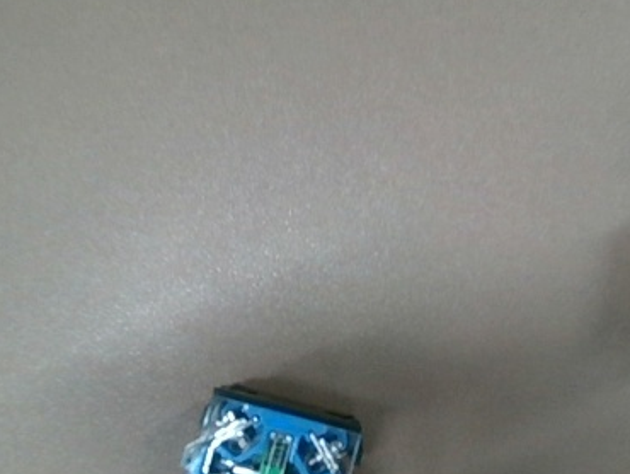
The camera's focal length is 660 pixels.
range to point (286,17): 17.6 cm.
range to point (135,205): 17.0 cm.
range to point (43,280): 16.7 cm.
range to point (9,423): 16.3 cm.
range to point (298,4): 17.6 cm.
range to point (303,278): 16.7 cm.
